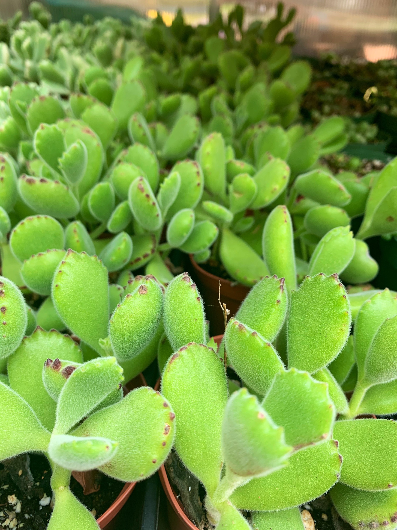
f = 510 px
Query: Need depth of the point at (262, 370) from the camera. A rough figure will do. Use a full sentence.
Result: The range from the camera to the point at (262, 370) is 202 mm.
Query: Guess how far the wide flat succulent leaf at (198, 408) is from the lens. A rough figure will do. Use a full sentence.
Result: The camera depth at the wide flat succulent leaf at (198, 408) is 203 mm.
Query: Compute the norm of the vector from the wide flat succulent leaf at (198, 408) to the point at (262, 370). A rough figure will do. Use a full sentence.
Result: The segment joining the wide flat succulent leaf at (198, 408) and the point at (262, 370) has a length of 30 mm.
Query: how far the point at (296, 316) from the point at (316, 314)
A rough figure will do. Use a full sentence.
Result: The distance of the point at (296, 316) from the point at (316, 314) is about 10 mm.
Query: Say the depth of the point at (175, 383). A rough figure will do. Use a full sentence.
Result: In this image, the depth of the point at (175, 383) is roughly 203 mm.
